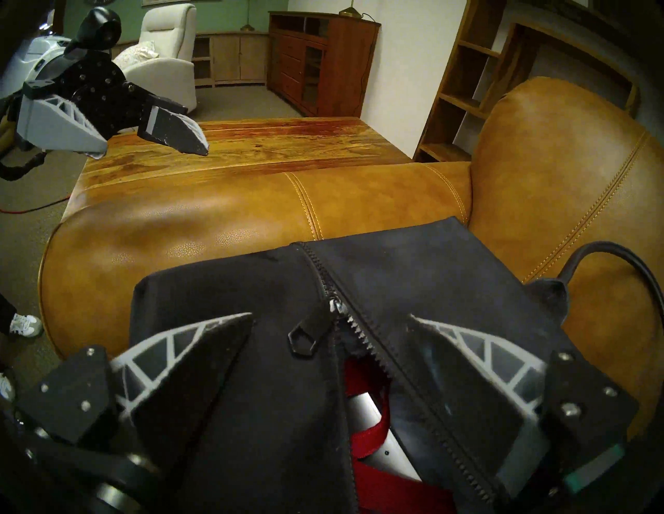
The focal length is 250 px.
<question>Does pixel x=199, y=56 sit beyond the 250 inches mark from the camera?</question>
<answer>no</answer>
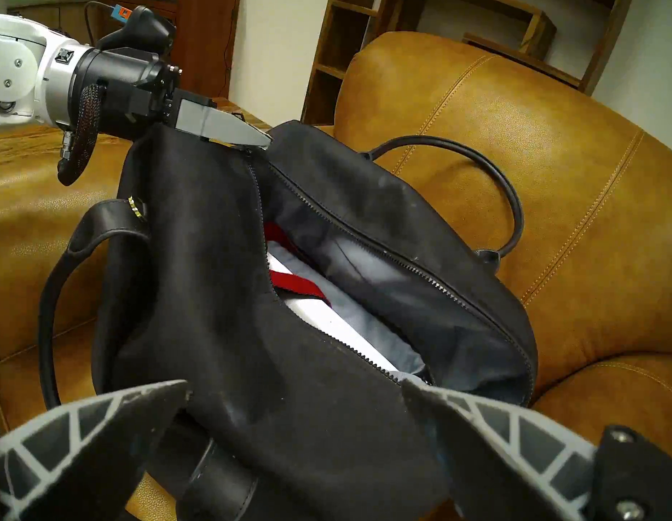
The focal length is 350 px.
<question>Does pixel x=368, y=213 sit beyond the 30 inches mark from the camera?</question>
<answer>no</answer>
